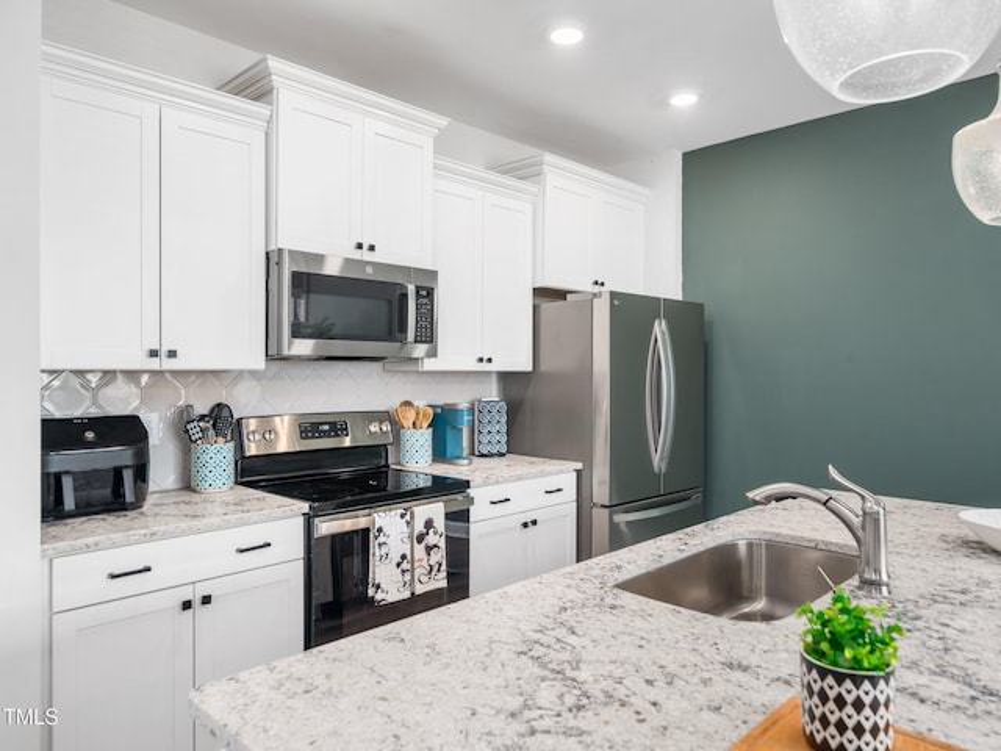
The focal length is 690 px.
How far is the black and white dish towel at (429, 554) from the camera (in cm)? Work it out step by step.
Edge pixels: (428, 504), (430, 591)
Physical size ≈ 33.0 cm
Size in the image = √((430 − 428)² + (591 − 504)²) = 87 px
Distance = focal length × physical size / size in the image = 690 × 33.0 / 87 = 261.7 cm
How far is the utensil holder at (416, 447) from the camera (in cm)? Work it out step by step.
Edge pixels: (416, 428), (416, 467)
Physical size ≈ 18.2 cm
Size in the image = 467 − 428 = 39 px
Distance = focal length × physical size / size in the image = 690 × 18.2 / 39 = 322.0 cm
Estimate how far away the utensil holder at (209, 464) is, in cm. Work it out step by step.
Edge pixels: (212, 444), (212, 492)
Physical size ≈ 17.7 cm
Size in the image = 492 − 444 = 48 px
Distance = focal length × physical size / size in the image = 690 × 17.7 / 48 = 254.4 cm
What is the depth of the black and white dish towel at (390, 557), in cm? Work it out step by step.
Edge pixels: (389, 509), (389, 604)
Physical size ≈ 34.0 cm
Size in the image = 604 − 509 = 95 px
Distance = focal length × physical size / size in the image = 690 × 34.0 / 95 = 246.9 cm
